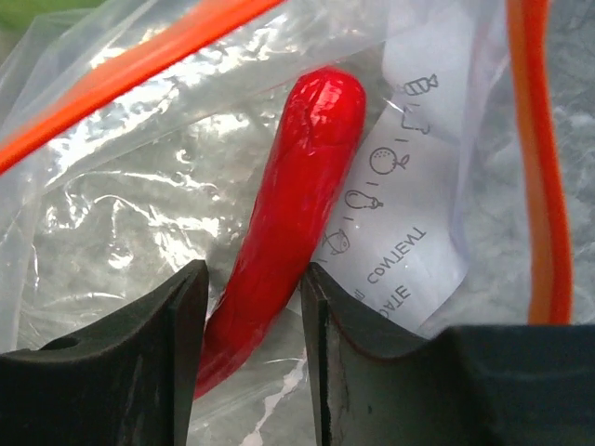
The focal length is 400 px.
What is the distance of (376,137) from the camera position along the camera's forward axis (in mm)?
135

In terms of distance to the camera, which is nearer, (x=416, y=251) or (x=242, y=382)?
(x=416, y=251)

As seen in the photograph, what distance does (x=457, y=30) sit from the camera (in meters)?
0.13

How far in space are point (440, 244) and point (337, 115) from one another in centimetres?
5.9

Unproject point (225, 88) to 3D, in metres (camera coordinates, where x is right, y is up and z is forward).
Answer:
(-0.026, 0.048, 0.142)

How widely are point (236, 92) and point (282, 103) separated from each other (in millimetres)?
17

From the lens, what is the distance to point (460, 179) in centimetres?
14.3

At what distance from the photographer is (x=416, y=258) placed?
0.461ft

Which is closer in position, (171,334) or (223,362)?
(171,334)

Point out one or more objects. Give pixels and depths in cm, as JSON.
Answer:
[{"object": "red chili pepper", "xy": [297, 186], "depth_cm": 12.2}]

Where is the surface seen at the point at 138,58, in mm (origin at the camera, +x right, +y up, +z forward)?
(-57, 59, 140)

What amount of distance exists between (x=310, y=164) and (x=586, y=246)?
10.5 cm

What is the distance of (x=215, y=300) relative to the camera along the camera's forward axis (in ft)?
0.52

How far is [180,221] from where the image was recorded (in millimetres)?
152

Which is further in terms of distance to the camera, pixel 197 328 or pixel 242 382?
pixel 242 382

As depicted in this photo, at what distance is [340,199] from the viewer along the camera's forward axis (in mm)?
140

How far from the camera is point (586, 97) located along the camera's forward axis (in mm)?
140

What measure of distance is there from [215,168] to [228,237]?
26 millimetres
